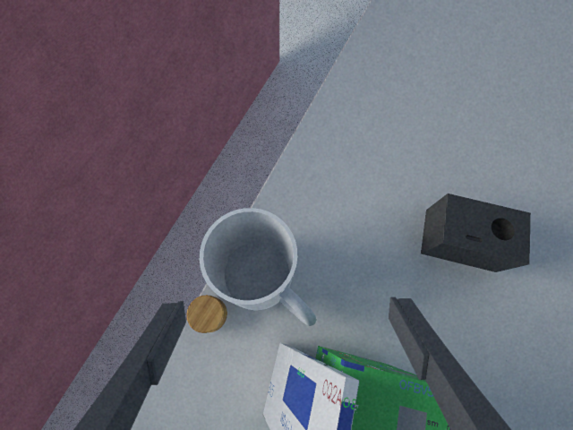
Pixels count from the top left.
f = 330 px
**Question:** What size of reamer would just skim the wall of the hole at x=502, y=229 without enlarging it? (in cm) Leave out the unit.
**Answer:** 2.3

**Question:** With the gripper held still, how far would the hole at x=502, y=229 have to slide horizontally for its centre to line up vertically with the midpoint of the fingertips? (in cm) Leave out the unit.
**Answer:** 22.8

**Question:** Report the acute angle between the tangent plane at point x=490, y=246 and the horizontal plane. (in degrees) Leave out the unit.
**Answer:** 0

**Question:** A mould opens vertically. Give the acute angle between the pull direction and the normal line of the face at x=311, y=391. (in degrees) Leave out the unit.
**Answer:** 78

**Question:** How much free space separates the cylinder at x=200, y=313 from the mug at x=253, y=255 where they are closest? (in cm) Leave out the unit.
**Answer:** 0.8

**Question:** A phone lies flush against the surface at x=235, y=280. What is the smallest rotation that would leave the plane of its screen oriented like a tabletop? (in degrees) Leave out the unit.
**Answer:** 0

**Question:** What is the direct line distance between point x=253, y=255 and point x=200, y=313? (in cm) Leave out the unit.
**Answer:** 8.0

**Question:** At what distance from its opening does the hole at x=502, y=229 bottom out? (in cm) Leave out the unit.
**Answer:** 1.7

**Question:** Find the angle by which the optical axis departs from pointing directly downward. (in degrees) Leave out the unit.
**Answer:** 18

